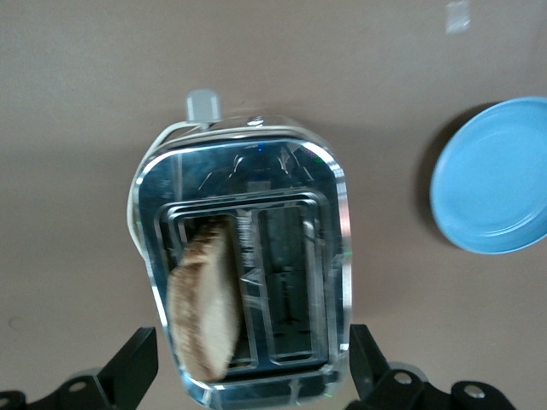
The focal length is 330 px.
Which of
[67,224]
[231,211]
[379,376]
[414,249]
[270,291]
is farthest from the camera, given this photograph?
[414,249]

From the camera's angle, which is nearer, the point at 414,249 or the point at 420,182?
the point at 420,182

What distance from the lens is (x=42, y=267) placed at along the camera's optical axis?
1.418ft

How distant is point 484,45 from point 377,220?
0.773ft

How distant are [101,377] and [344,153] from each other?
0.35 m

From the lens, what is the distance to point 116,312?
18.10 inches

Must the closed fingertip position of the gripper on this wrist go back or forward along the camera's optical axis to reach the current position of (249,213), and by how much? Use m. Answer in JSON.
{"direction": "forward", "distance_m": 0.068}

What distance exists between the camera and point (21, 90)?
1.188 feet

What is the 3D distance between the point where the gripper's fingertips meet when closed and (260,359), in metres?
0.13

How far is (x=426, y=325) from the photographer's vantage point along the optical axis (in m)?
0.50

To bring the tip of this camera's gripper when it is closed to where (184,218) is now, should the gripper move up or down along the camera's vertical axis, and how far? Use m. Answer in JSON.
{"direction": "up", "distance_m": 0.055}

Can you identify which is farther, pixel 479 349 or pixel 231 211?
pixel 479 349

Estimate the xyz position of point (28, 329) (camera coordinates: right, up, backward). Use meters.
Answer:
(-0.348, -0.170, -0.461)

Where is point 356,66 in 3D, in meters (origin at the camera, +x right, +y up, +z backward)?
(0.091, 0.162, -0.374)

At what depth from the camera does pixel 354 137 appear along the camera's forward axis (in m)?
0.40

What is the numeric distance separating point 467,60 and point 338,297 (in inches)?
12.56

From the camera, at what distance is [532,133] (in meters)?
0.40

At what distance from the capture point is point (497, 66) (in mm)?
382

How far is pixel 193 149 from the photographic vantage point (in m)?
0.22

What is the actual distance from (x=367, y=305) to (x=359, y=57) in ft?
1.09

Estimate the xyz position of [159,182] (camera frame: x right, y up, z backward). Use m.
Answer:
(-0.079, 0.018, -0.223)

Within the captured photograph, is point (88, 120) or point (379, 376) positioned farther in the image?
point (88, 120)

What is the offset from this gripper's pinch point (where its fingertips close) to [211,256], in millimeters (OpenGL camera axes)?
(-35, 28, -70)

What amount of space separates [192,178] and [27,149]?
0.29 meters

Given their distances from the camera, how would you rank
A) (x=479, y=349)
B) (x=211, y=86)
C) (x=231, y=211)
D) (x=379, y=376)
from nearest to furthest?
(x=379, y=376) → (x=231, y=211) → (x=211, y=86) → (x=479, y=349)

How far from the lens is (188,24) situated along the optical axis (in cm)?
35.1

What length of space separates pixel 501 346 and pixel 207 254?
529 mm
